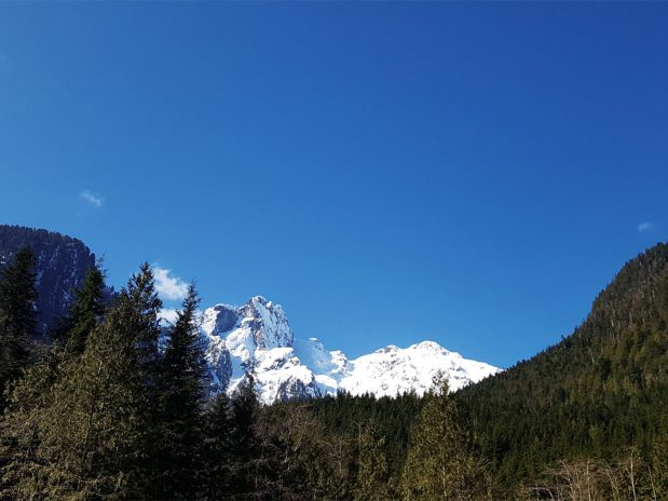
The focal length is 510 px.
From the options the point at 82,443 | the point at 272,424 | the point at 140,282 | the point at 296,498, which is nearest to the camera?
the point at 82,443

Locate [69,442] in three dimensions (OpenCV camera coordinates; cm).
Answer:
(-940, 681, 1795)

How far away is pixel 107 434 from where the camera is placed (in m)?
18.3

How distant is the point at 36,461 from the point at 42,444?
161 cm

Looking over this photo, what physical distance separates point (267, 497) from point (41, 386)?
20826 millimetres

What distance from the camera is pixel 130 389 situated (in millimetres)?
19272

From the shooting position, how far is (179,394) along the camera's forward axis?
103 feet

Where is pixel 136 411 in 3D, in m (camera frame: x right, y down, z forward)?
(-7.51, 6.14, 19.23)

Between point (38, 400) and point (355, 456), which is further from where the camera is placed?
point (355, 456)

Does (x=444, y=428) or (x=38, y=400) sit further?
(x=444, y=428)

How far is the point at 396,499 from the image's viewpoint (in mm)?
41150

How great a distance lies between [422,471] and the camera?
29.2 m

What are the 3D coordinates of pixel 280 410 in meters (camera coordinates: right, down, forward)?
(-5.78, 17.19, 54.25)

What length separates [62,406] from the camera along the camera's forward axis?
18.2m

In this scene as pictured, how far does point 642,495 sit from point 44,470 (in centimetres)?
6770

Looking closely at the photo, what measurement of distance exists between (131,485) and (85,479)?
10.8 feet

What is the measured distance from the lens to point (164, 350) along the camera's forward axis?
3297 centimetres

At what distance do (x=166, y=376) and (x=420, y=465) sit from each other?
16.5m

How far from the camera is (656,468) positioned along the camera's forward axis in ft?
203

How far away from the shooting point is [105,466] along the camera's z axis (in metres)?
18.4

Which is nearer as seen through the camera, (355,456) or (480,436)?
(480,436)

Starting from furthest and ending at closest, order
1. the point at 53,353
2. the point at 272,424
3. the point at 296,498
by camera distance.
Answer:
the point at 272,424 > the point at 296,498 > the point at 53,353

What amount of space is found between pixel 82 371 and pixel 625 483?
65.6 metres
